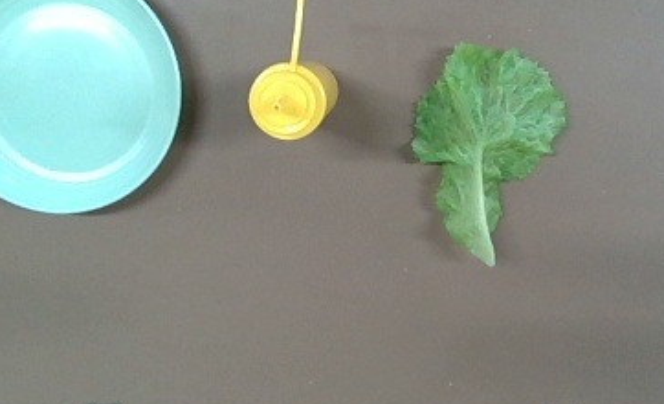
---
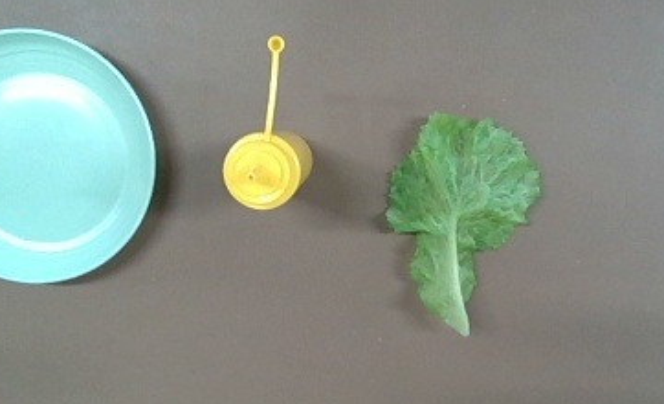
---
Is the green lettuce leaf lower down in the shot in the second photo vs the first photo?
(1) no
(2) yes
(2) yes
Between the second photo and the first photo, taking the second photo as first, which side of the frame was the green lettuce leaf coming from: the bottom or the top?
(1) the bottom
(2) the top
(1) the bottom
